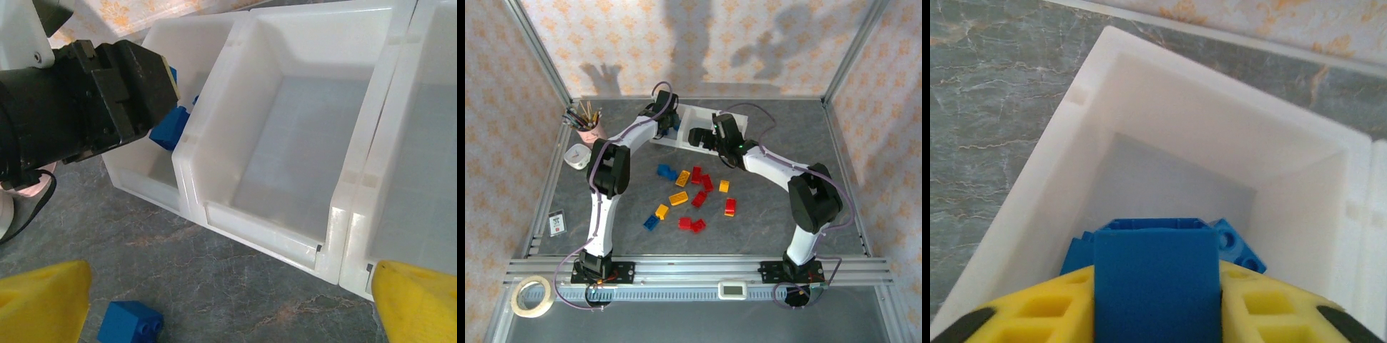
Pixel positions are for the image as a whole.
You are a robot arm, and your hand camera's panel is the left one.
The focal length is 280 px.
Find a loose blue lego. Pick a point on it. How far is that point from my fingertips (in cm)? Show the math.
Where the fingertips would meet: pixel (232, 274), depth ≈ 9.3 cm
Loose blue lego: pixel (130, 322), depth ≈ 23.2 cm
Ahead = object depth - fingertip depth = 23.2 - 9.3 = 13.9 cm
Right of the fingertips ≈ -8.5 cm
Down from the fingertips ≈ 9.3 cm
Straight-line distance = √(ahead² + right² + down²) = √(13.9² + (-8.5)² + 9.3²) = 18.8 cm
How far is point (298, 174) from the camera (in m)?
0.243
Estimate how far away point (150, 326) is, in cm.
24.1
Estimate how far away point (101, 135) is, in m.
0.165
